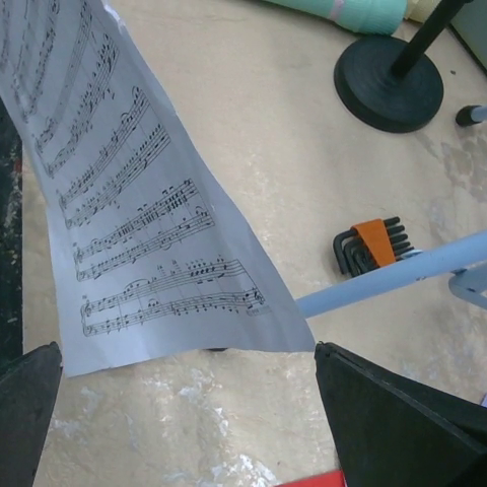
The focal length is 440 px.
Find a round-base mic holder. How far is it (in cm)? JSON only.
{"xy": [391, 100], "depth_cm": 41.4}
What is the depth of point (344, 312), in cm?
35.2
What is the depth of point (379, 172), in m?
0.405
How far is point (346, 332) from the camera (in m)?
0.347
